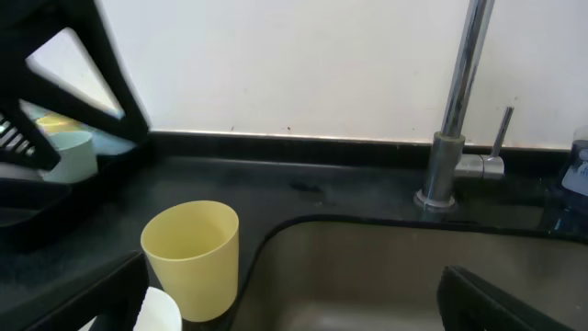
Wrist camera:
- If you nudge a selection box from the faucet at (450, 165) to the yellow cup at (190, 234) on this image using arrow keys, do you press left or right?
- left
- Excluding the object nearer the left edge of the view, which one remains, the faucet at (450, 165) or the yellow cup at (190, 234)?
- the faucet
